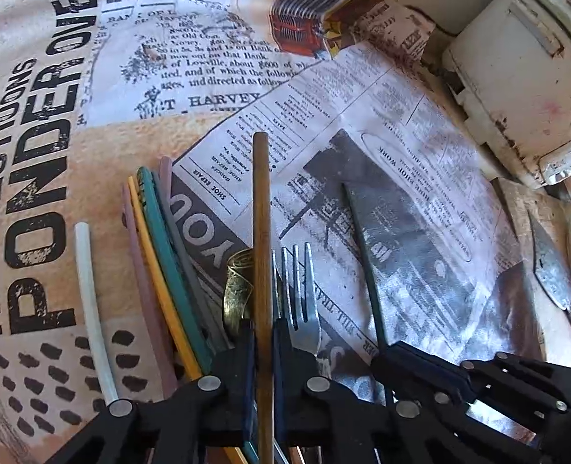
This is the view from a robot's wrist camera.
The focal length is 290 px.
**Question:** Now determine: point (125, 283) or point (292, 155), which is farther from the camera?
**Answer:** point (292, 155)

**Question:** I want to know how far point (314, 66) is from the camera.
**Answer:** 8.5 inches

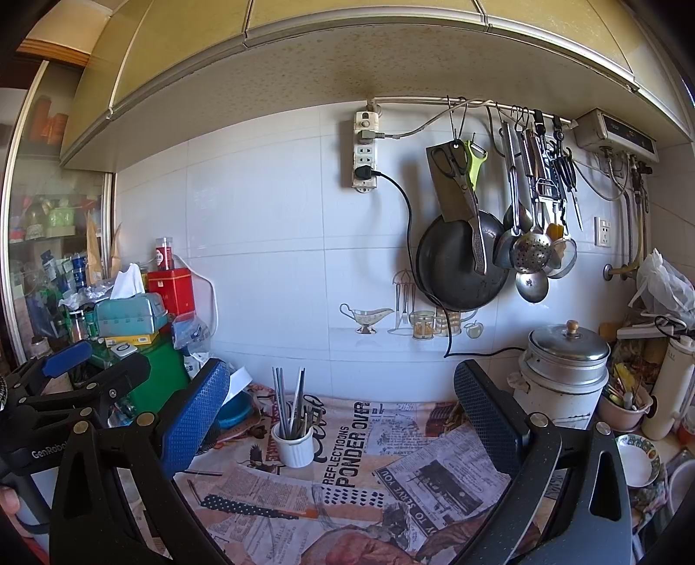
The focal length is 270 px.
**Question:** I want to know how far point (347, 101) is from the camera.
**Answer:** 22.6 inches

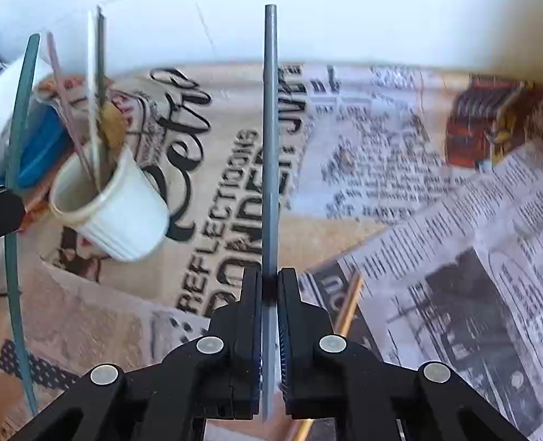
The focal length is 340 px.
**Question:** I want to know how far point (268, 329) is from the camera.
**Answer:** 4.9 inches

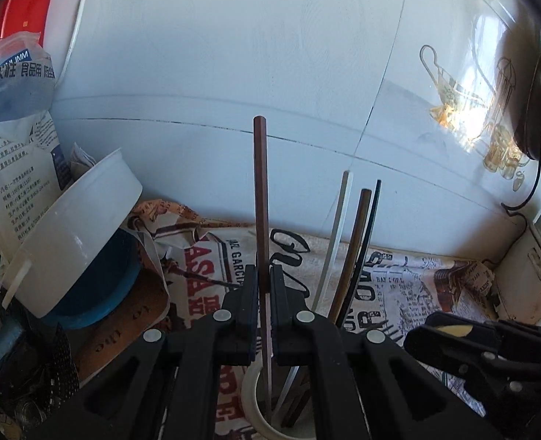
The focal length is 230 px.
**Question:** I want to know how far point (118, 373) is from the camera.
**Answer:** 1.8 inches

